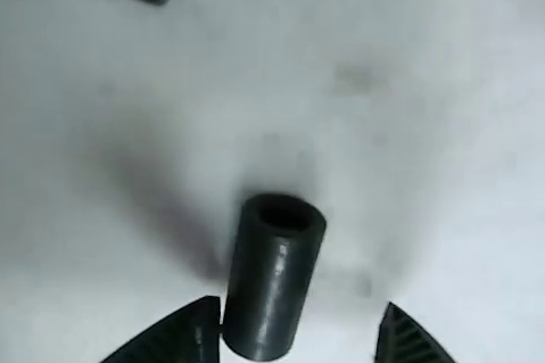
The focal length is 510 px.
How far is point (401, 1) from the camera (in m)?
0.106
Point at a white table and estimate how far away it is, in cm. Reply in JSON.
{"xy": [15, 141], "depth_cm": 12.9}
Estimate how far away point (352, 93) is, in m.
0.117
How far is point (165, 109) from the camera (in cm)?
12.2
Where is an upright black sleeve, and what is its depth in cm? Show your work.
Position in the image: (272, 277)
Edges: (245, 357), (290, 195)
Apparent span = √((290 - 245)² + (357 - 195)²) = 168 px
Real span ≈ 4.6 cm
Depth = focal length × real span / apparent span = 510 × 4.6 / 168 = 14.0 cm
